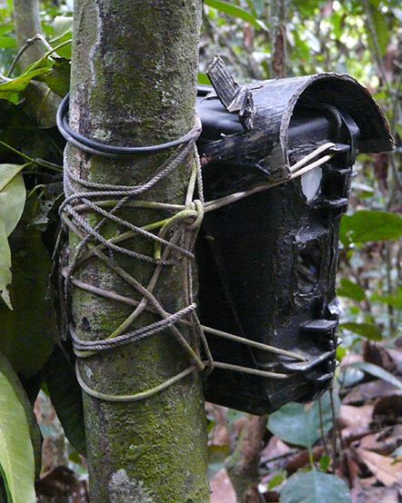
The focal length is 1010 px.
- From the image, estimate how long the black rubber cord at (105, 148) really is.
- 98 mm or so.
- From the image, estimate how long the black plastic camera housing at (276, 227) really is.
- 264 mm or so.
